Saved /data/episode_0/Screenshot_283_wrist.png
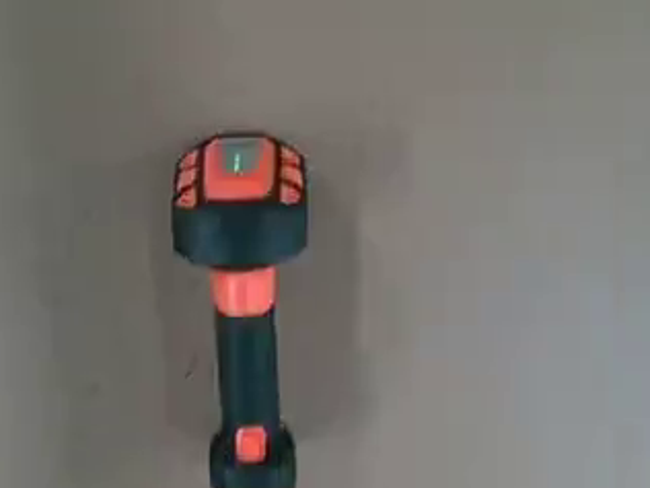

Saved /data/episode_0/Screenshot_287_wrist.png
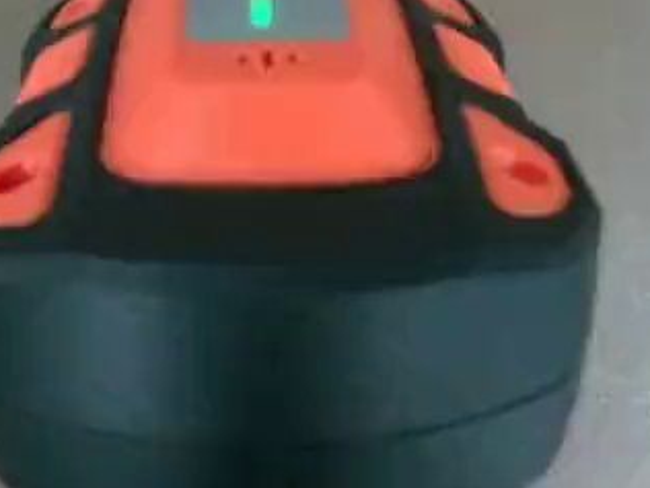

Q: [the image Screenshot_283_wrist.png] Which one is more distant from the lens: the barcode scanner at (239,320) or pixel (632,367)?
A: pixel (632,367)
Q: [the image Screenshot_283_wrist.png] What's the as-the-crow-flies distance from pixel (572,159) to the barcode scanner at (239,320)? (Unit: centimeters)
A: 21.8
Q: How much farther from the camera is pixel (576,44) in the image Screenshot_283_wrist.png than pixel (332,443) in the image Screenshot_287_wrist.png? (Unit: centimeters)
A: 40.1
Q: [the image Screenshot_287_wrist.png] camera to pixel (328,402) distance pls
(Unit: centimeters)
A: 6.5
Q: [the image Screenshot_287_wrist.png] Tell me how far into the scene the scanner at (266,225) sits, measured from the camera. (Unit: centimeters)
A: 6.7
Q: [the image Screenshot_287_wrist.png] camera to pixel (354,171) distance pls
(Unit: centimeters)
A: 7.4
